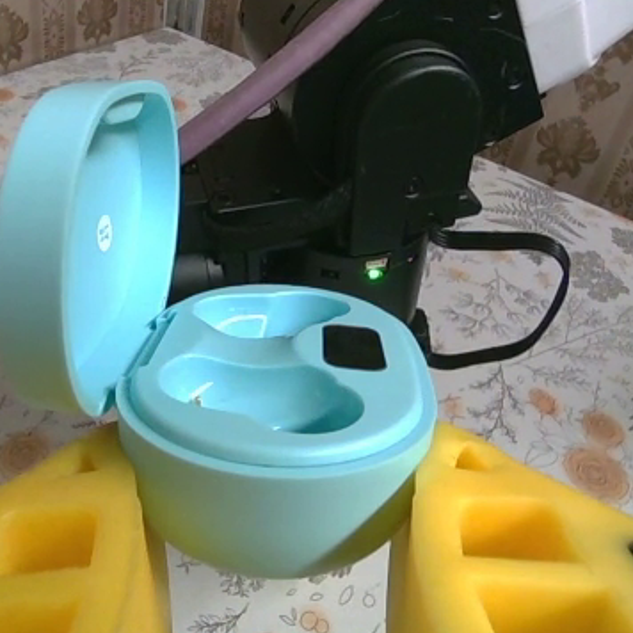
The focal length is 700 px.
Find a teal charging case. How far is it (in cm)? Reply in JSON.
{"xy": [278, 406], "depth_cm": 8.6}
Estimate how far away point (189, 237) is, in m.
0.206
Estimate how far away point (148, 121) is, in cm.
10.5
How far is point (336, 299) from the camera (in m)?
0.113
